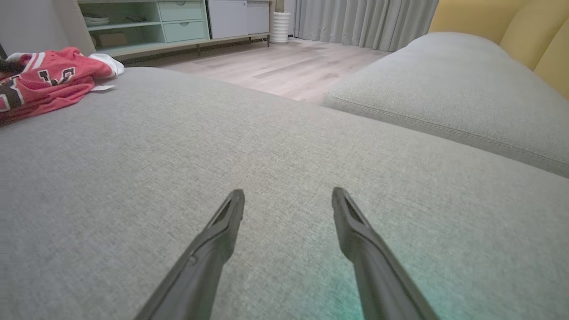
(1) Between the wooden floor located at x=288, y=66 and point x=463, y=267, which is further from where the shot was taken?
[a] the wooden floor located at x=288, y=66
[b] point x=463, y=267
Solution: a
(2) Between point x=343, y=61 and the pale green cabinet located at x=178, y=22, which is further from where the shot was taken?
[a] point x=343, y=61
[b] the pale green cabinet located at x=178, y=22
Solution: a
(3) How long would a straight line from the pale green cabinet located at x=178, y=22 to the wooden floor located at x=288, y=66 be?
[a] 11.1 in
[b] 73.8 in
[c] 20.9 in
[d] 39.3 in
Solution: d
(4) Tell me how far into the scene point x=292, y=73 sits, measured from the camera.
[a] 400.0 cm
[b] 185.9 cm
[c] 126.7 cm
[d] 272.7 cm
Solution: b
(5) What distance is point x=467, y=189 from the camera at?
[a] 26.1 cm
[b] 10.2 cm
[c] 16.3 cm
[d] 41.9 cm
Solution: c
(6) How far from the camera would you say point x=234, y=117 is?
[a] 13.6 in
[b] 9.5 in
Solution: b
